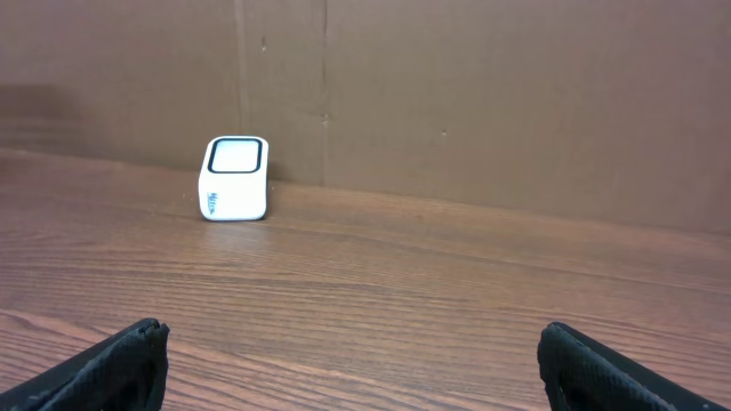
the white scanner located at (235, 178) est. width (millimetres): 89
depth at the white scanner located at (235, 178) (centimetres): 50.7
